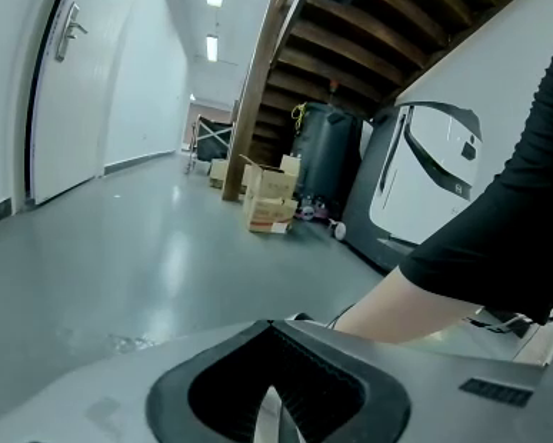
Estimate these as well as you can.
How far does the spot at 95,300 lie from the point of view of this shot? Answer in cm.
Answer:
~50.2 cm
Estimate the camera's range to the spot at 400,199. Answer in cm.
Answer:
~114.0 cm
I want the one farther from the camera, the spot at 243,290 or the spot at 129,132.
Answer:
the spot at 129,132
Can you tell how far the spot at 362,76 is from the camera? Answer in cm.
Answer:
~179.3 cm
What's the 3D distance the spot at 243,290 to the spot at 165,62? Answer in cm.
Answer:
~346.5 cm
